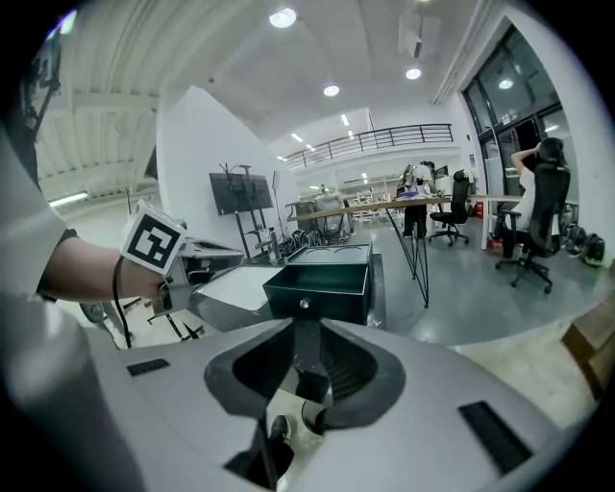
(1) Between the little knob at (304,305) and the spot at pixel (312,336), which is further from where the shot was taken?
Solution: The little knob at (304,305)
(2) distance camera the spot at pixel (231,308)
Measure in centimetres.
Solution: 38.1 cm
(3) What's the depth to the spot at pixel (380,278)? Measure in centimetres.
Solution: 39.7 cm
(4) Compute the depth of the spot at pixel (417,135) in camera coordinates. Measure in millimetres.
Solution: 3828 mm
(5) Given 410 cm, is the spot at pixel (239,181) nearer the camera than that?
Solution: Yes
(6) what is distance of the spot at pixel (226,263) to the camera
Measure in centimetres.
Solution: 23.8 cm
